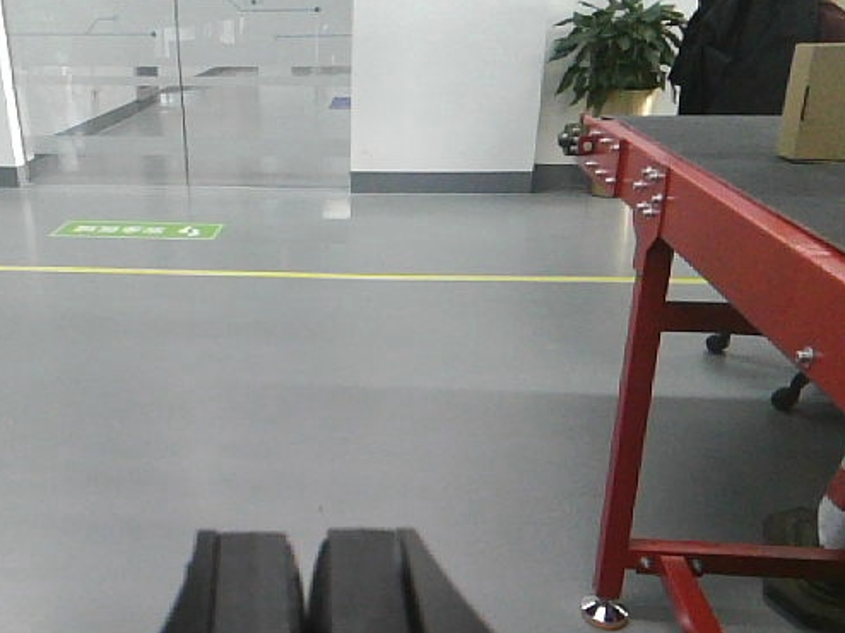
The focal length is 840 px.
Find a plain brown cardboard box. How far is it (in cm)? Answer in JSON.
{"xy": [818, 100], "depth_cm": 115.7}
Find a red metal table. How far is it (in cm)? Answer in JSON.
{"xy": [724, 236], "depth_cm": 96.0}
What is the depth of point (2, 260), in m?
3.365
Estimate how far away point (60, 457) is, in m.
1.950
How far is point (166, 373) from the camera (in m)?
2.349
